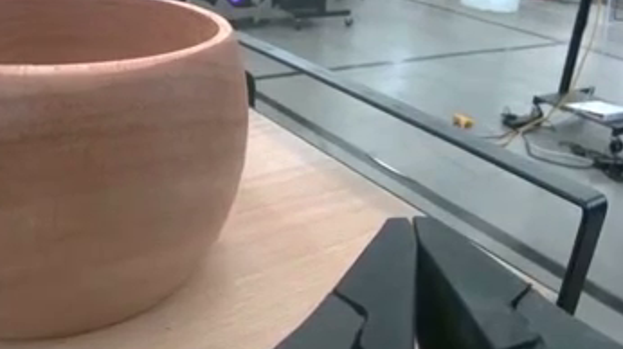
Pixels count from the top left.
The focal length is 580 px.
<question>Compute the x-y correction (tool frame, no approach) needed to point the gripper at the small wooden cup at pixel (x=22, y=117). Use cm.</question>
<answer>Left: 6.7 cm; up: 2.4 cm.</answer>
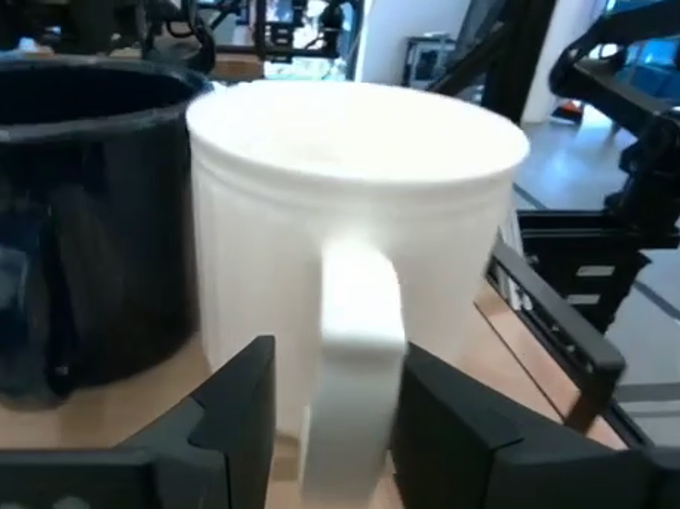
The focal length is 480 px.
<question>Compute the x-y correction (tool frame, no approach) needed to point the gripper at the navy mug at pixel (x=34, y=145). Use cm.</question>
<answer>Left: 6.6 cm; up: 4.5 cm.</answer>
